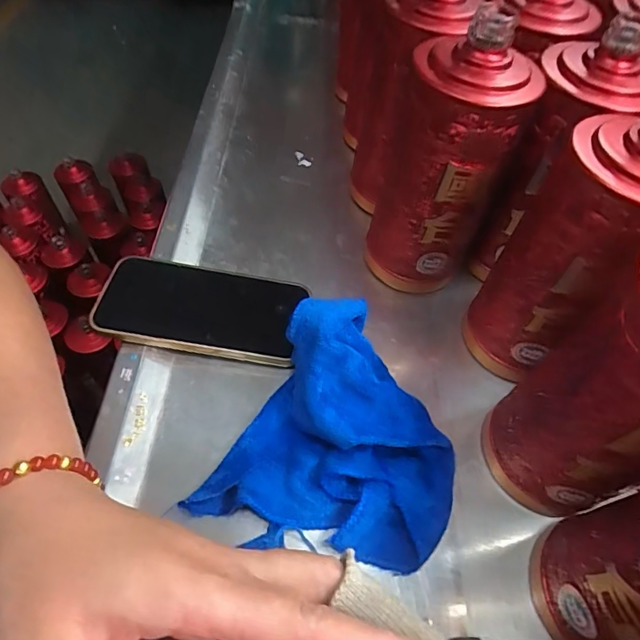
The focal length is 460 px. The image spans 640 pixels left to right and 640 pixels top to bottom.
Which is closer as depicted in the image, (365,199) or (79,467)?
(79,467)

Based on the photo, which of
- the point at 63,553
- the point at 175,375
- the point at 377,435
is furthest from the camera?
the point at 175,375

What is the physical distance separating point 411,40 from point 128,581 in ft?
1.266

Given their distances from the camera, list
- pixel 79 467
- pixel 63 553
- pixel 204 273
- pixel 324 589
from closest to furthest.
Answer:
pixel 63 553 → pixel 324 589 → pixel 79 467 → pixel 204 273

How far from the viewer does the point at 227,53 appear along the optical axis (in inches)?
22.74

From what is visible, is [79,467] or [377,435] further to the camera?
[377,435]

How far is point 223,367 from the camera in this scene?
354 mm

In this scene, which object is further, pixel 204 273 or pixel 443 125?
pixel 204 273

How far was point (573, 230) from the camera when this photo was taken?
0.265 m

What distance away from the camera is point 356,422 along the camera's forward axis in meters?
0.288

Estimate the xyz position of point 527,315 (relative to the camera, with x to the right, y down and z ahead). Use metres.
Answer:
(0.141, -0.003, 0.315)

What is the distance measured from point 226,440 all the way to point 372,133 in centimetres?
33.2

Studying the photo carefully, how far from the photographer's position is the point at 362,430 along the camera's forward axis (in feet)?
0.935

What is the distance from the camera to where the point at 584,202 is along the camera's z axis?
0.826 feet

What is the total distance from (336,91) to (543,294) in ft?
1.382

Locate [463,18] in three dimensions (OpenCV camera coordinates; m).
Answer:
(0.117, -0.246, 0.376)

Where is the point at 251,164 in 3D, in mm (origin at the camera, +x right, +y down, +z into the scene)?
(-73, -166, 493)

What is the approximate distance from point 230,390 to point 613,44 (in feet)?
1.142

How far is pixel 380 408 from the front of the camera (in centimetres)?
29.0

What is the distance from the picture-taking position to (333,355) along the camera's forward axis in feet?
0.947

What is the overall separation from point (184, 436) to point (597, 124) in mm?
320

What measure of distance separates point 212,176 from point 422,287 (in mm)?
239

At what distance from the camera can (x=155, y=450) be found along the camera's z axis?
30.4 centimetres
